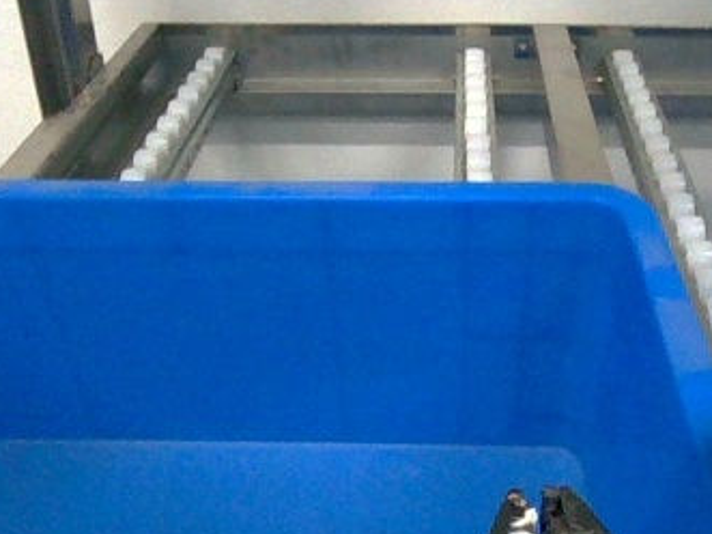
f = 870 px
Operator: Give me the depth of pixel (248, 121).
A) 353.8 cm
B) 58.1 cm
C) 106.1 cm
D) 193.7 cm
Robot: C)
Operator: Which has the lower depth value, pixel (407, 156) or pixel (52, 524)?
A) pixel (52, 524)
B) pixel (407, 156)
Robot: A)
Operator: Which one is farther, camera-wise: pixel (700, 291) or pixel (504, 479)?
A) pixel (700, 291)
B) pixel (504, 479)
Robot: A)
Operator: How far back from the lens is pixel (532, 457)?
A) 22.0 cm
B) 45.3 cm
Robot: B)
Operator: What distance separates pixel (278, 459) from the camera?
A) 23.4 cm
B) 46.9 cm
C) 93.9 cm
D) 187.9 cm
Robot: B)
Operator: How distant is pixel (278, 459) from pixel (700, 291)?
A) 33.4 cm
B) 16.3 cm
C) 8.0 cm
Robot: A)
